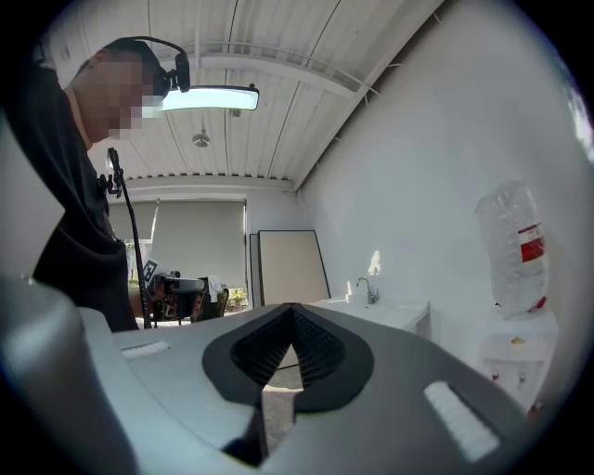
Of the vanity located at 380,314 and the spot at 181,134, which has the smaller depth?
The vanity located at 380,314, I think.
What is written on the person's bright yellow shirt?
The shirt isn't yellow; it's dark, and no writing is visible on it.
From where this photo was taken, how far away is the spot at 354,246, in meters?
Depth: 1.48 metres.
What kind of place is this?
A plain indoor room with white walls
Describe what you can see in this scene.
A person in dark clothing, with a device strapped to their head, stands on the left of a white-walled room, and a gray gripper with black jaws fills the foreground. A large clear water bottle sits upside down on a white dispenser on the right, and there is a sink with a metal faucet further back. Behind them are a covered window and some flat panels leaning upright, under a ridged white ceiling with a bright light.
